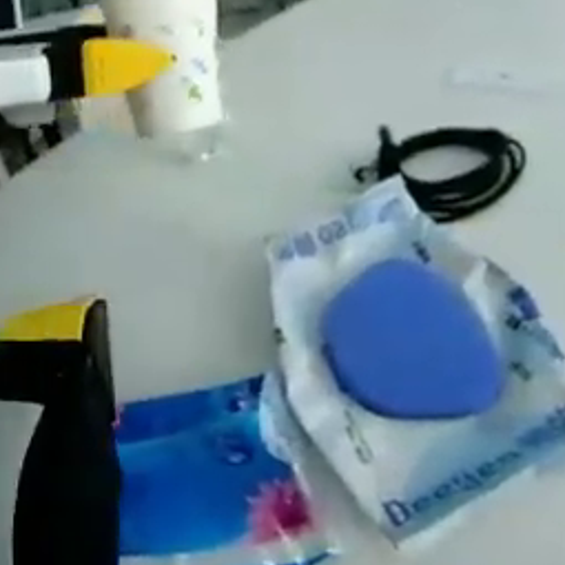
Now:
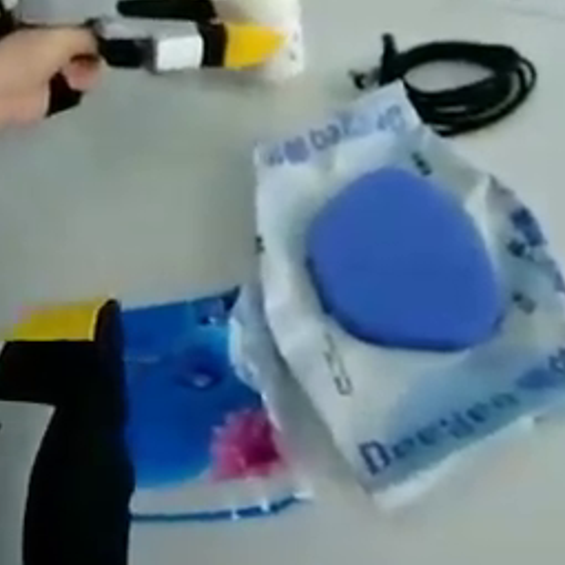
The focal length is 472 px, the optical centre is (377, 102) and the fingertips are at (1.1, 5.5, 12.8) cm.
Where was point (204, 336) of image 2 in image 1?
[237, 420]
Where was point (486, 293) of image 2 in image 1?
[488, 365]
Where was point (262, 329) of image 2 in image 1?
[287, 409]
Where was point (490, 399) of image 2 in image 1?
[496, 458]
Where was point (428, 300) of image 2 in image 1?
[435, 375]
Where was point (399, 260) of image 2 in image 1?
[407, 342]
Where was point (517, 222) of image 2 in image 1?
[513, 298]
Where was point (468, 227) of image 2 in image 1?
[468, 307]
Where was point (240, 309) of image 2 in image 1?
[267, 393]
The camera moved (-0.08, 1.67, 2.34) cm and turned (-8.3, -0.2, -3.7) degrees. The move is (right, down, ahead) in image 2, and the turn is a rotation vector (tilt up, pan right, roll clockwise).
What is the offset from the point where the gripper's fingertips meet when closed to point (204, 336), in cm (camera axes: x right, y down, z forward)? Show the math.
Match in image 1: (237, 420)
Lens distortion: too large to triangulate
Estimated depth ~ 14.1 cm
Right of the camera ~ -6.0 cm
Down from the camera ~ 8.2 cm
Offset = (right, down, depth) - fingertips = (-6.0, 8.2, 14.1) - (1.1, 5.5, 12.8) = (-7.1, 2.7, 1.3) cm
If I closed now, would that point be between the fingertips? no
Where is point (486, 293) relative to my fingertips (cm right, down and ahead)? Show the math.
Match in image 1: (488, 365)
Lens distortion: too large to triangulate
Estimated depth ~ 18.1 cm
Right of the camera ~ 4.5 cm
Down from the camera ~ 8.0 cm
Offset = (right, down, depth) - fingertips = (4.5, 8.0, 18.1) - (1.1, 5.5, 12.8) = (3.4, 2.5, 5.3) cm
If I closed now, would that point be between the fingertips? no
